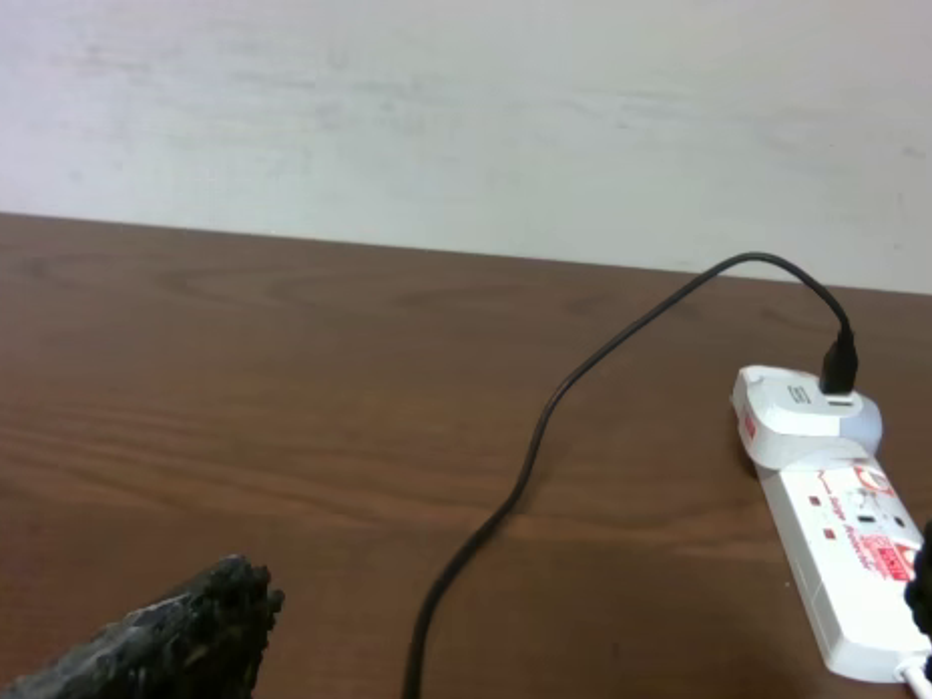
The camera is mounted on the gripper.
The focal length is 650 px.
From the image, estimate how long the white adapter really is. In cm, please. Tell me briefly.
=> 15.8 cm, roughly.
